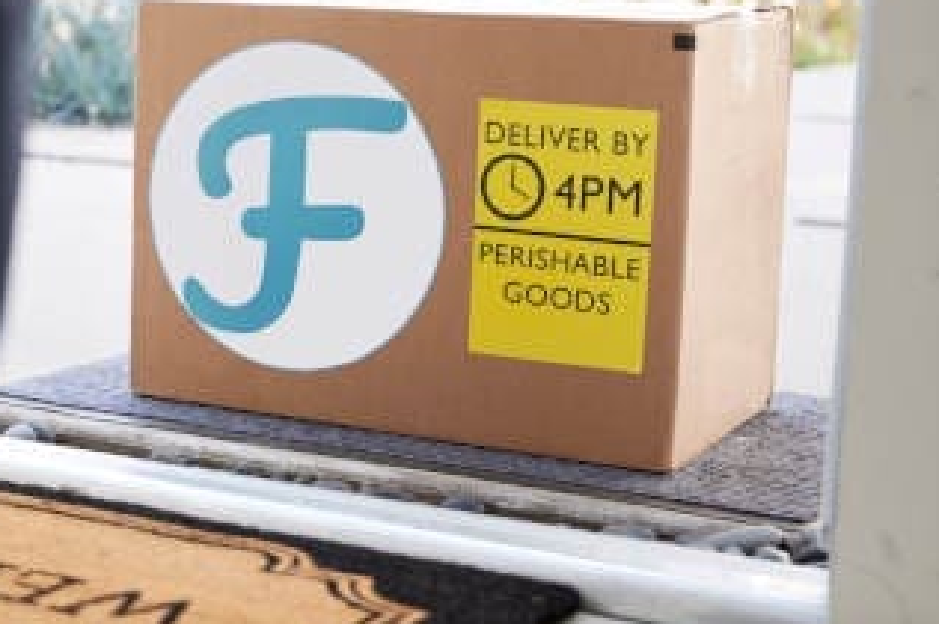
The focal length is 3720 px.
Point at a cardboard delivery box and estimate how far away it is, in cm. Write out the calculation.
Pixel: (462, 215)
Edge pixels: (135, 191), (777, 239)
Size in the image = √((777 − 135)² + (239 − 191)²) = 644 px
Real size ≈ 48.5 cm
Depth = focal length × real size ÷ size in the image = 3720 × 48.5 ÷ 644 = 280.2 cm
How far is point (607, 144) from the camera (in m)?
2.72
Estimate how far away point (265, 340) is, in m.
2.90
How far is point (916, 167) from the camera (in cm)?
226.1
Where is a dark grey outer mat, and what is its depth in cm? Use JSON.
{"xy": [708, 482], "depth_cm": 272.0}
